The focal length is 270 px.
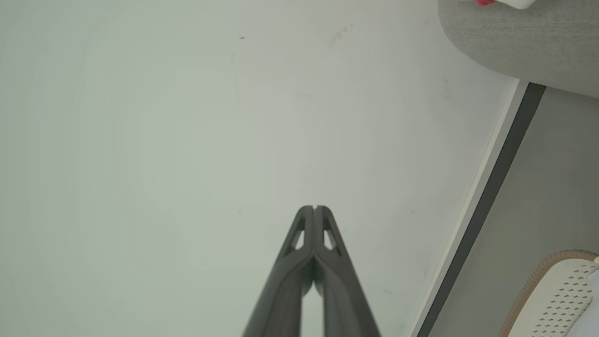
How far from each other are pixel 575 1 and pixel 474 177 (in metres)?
0.511

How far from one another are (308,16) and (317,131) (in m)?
0.200

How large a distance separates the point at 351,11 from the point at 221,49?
23.5 cm

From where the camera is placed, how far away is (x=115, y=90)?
52.9 cm

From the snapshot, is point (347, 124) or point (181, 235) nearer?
point (347, 124)

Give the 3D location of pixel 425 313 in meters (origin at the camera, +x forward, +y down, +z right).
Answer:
(0.762, 0.444, 0.385)

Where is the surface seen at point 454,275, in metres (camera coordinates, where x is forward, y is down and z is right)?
(0.704, 0.300, 0.435)

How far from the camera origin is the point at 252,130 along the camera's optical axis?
560 millimetres

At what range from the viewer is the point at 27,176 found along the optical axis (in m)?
0.587

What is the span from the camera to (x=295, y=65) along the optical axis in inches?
20.21

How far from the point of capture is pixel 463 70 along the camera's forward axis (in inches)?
20.21

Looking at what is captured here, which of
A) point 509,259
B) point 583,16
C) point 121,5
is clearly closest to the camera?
point 583,16

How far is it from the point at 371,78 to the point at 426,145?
18.8 cm

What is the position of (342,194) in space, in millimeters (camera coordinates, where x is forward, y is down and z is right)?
(615, 61, 97)

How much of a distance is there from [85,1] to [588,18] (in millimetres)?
645

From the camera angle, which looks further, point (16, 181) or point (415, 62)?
point (16, 181)

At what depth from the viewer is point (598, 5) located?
14.8 centimetres

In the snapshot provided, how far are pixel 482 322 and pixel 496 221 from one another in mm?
263

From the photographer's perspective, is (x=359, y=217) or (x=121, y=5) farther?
(x=359, y=217)

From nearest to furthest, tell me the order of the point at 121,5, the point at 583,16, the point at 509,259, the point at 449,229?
the point at 583,16, the point at 121,5, the point at 509,259, the point at 449,229

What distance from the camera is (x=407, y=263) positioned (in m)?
0.697

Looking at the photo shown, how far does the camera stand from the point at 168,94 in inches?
21.02

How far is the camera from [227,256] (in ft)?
2.239
